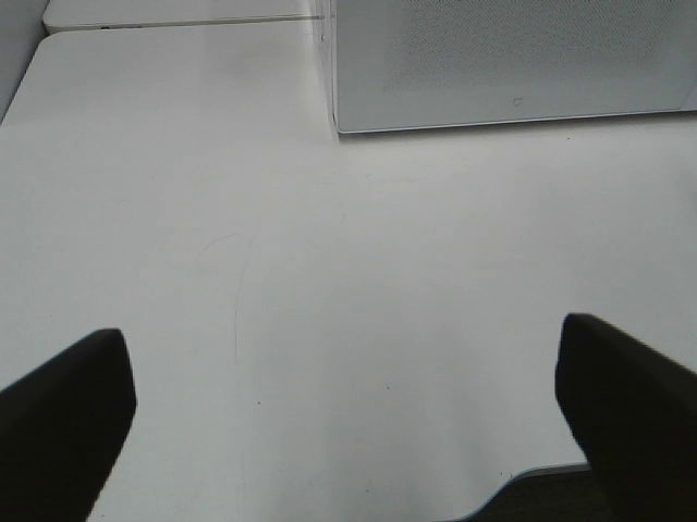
<question>Is the spot at pixel (173, 305) farther from the camera than the spot at pixel (200, 24)?
A) Yes
B) No</question>
<answer>B</answer>
<question>Please estimate how far the spot at pixel (571, 24) lies from the spot at pixel (173, 305).
A) 60.5 cm
B) 41.2 cm</question>
<answer>B</answer>
<question>Range to the spot at pixel (571, 24)?
A) 76.4 cm
B) 29.1 cm
C) 47.2 cm</question>
<answer>C</answer>
<question>Distance, the spot at pixel (200, 24) to the spot at pixel (682, 284)?
A) 61.7 cm
B) 123.4 cm</question>
<answer>A</answer>
<question>If I'm looking through this camera, how far away is the spot at pixel (492, 467)?
A) 15.7 cm
B) 7.2 cm
C) 34.6 cm
D) 76.0 cm</question>
<answer>C</answer>
<question>How far back from the lens is the spot at pixel (682, 284)?
A) 43.2 cm
B) 29.4 cm</question>
<answer>A</answer>
